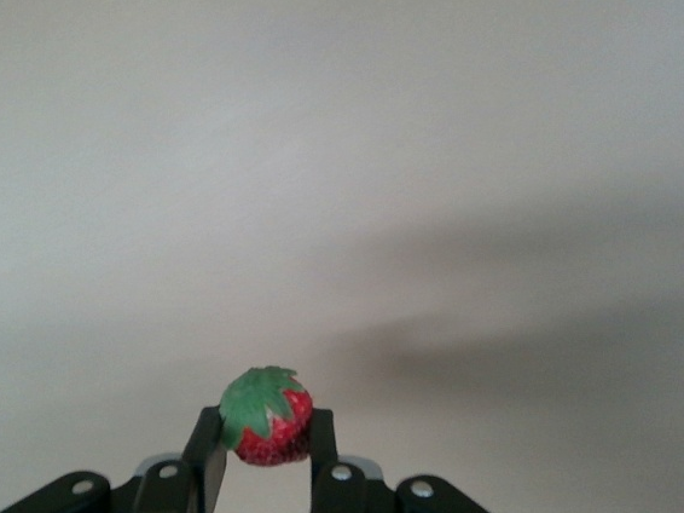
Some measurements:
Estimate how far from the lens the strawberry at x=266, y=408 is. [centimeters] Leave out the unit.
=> 14.5
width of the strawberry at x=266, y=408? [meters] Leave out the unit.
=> 0.028
